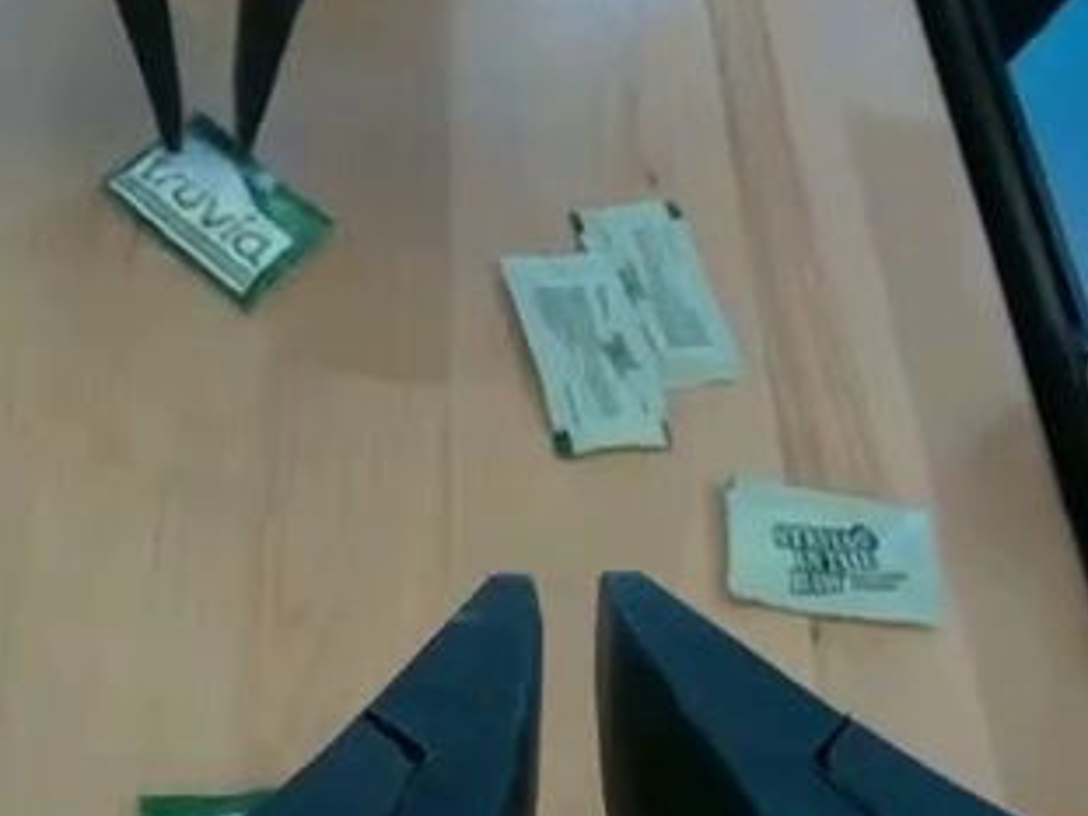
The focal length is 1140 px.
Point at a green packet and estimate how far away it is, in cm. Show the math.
Location: (232, 218)
Edge pixels: (152, 148), (293, 269)
Size in the image = √((293 − 152)² + (269 − 148)²) = 186 px
Real size ≈ 5.1 cm
Depth = focal length × real size ÷ size in the image = 1140 × 5.1 ÷ 186 = 31.3 cm
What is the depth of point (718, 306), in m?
0.330
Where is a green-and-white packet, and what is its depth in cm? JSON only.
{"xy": [830, 555], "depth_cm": 29.6}
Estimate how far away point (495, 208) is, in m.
0.327
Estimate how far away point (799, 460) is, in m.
0.310
